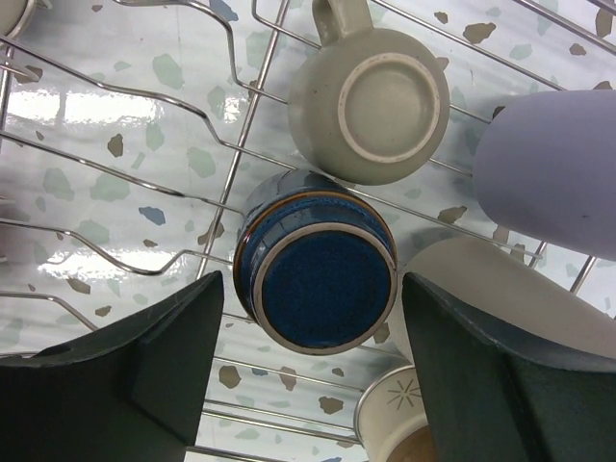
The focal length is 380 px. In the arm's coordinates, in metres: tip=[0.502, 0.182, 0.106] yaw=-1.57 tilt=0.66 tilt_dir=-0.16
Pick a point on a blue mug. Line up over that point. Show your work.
Blue mug: pixel (315, 279)
Spot straight below the gripper: (312, 282)
Gap right in the picture ≈ -0.002 m
Gap up in the picture ≈ 0.008 m
Picture right, in the arm's axes = (cos(yaw), sin(yaw)) = (cos(-1.57), sin(-1.57)) = (0.001, -1.000)
Picture up, in the arm's axes = (-sin(yaw), cos(yaw)) = (1.000, 0.001)
Move = gap right · picture right + gap up · picture up = -0.002 · (0.001, -1.000) + 0.008 · (1.000, 0.001) = (0.008, 0.002) m
Goal = tip + move = (0.502, 0.182) + (0.008, 0.002) = (0.510, 0.184) m
Length of the move = √(0.008² + 0.002²) = 0.008 m
Already lined up (within 0.02 m)? 0.008 < 0.02, so yes
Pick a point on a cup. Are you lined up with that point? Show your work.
Cup: pixel (369, 98)
Spot straight below the gripper: (312, 282)
Gap right in the picture ≈ 0.021 m
Gap up in the picture ≈ 0.069 m
Picture right, in the arm's axes = (cos(yaw), sin(yaw)) = (cos(-1.57), sin(-1.57)) = (0.001, -1.000)
Picture up, in the arm's axes = (-sin(yaw), cos(yaw)) = (1.000, 0.001)
Move = gap right · picture right + gap up · picture up = 0.021 · (0.001, -1.000) + 0.069 · (1.000, 0.001) = (0.069, -0.021) m
Goal = tip + move = (0.502, 0.182) + (0.069, -0.021) = (0.571, 0.161) m
Length of the move = √(0.069² + (-0.021)²) = 0.072 m
Lined up (within 0.02 m)? 0.072 ≥ 0.02, so no
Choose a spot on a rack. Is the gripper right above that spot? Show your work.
Rack: pixel (217, 409)
Spot straight below the gripper: (312, 282)
Gap right in the picture ≈ -0.057 m
Gap up in the picture ≈ -0.128 m
Picture right, in the arm's axes = (cos(yaw), sin(yaw)) = (cos(-1.57), sin(-1.57)) = (0.001, -1.000)
Picture up, in the arm's axes = (-sin(yaw), cos(yaw)) = (1.000, 0.001)
Move = gap right · picture right + gap up · picture up = -0.057 · (0.001, -1.000) + (-0.128) · (1.000, 0.001) = (-0.128, 0.057) m
Goal = tip + move = (0.502, 0.182) + (-0.128, 0.057) = (0.374, 0.239) m
Length of the move = √((-0.128)² + 0.057²) = 0.140 m
Lined up (within 0.02 m)? 0.140 ≥ 0.02, so no
